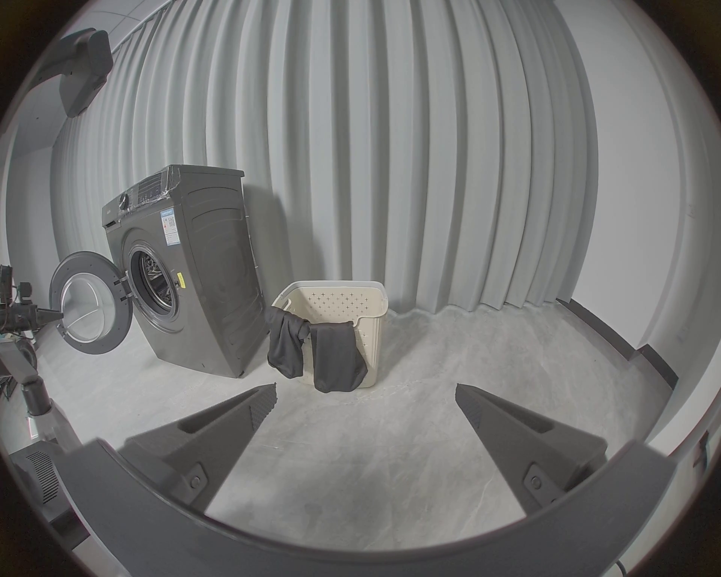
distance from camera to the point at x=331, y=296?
80.7 cm
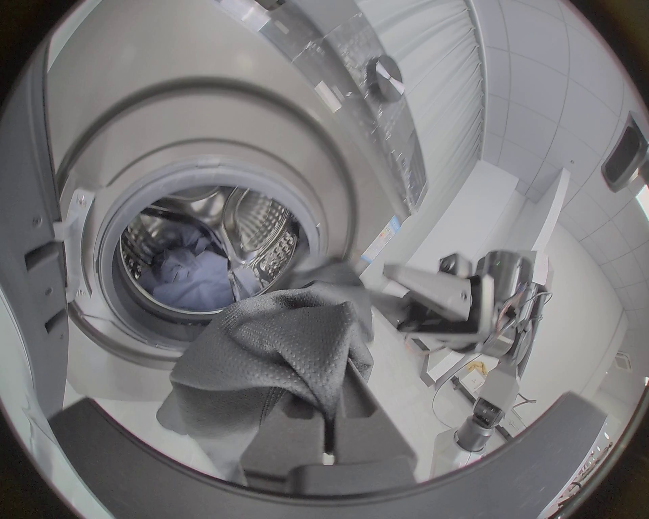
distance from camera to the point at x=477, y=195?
194.3 cm
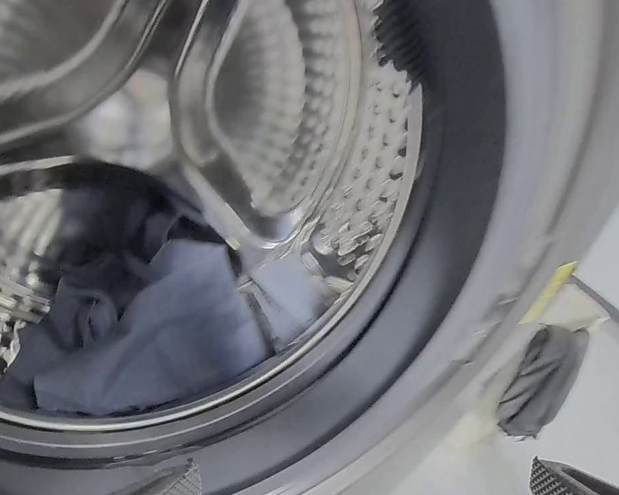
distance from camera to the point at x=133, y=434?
20.8 cm
